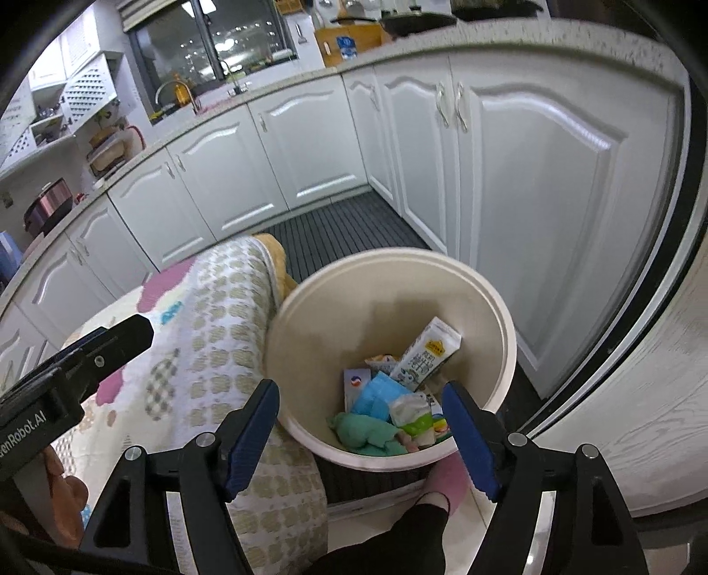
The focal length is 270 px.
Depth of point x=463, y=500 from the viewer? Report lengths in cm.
Around 47 centimeters
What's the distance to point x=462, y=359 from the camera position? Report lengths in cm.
Around 39 centimeters
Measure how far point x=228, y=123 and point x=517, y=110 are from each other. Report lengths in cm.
Around 124 centimeters
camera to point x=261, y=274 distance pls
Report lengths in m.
Around 0.30 meters
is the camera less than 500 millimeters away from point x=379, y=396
Yes
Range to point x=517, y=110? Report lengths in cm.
Around 28 centimeters
